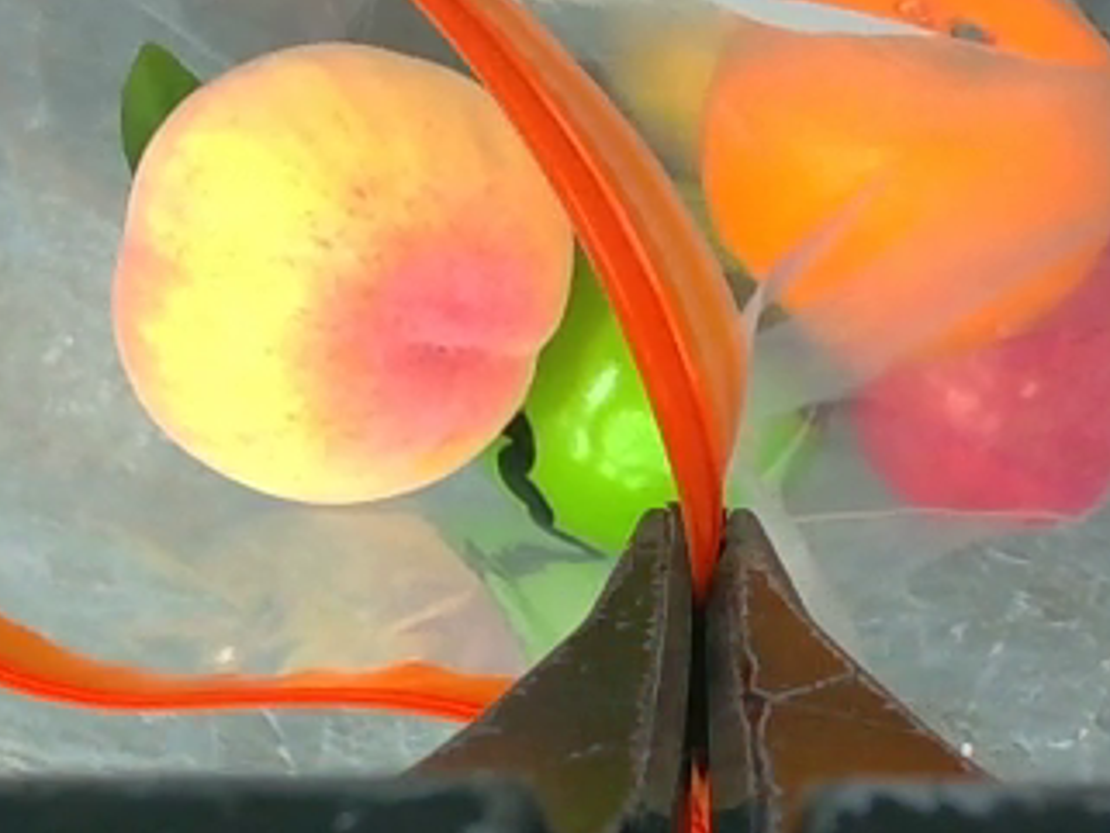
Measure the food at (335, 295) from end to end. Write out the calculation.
Real span ≈ 7.7 cm
Endpoints: (286, 495), (396, 56)
Span in pixels = √((396 - 286)² + (495 - 56)²) = 453 px
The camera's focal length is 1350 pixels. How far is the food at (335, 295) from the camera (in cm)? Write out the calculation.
Depth = focal length × real span / span in pixels = 1350 × 7.7 / 453 = 22.9 cm
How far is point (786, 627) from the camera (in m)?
0.108
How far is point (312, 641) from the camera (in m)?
0.374
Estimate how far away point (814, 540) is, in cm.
36.2
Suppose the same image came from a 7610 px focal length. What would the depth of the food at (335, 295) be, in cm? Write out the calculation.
Depth = focal length × real span / span in pixels = 7610 × 7.7 / 453 = 129.4 cm
